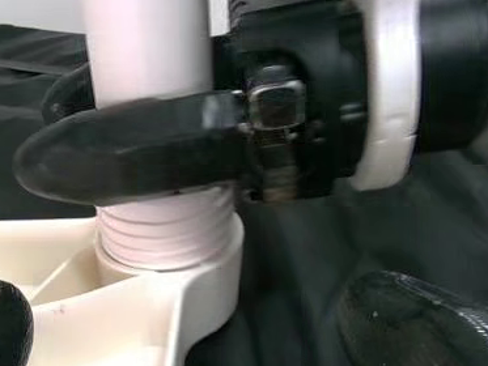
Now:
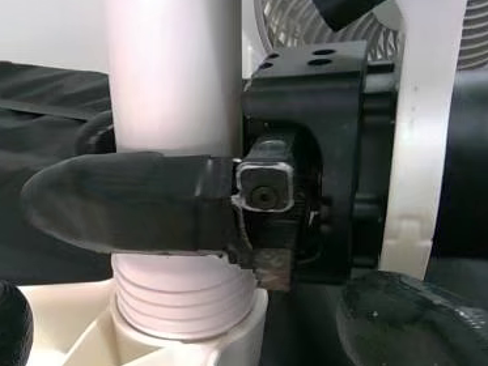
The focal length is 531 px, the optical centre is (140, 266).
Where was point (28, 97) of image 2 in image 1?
[27, 57]
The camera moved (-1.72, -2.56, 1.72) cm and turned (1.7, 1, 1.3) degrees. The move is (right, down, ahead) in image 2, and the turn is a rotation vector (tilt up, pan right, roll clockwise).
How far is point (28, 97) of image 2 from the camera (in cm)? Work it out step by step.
Match in image 1: (27, 57)
Lens distortion: small
Corrected for the turn = (27, 57) rotated by (-1.7, -1, -1.3) degrees = (14, 77)
Disparity in y = 77 − 97 = -20 px
Pixels from centre = 77 − 266 = -189 px
Depth = (focal length × move down − pixels from centre × move ahead) ÷ disparity = (531 × (-2.56) − (-189) × 1.72) ÷ (-20) = (-1359.36 − (-325.08)) ÷ (-20) = -1034.28 ÷ (-20) = 51.7 cm
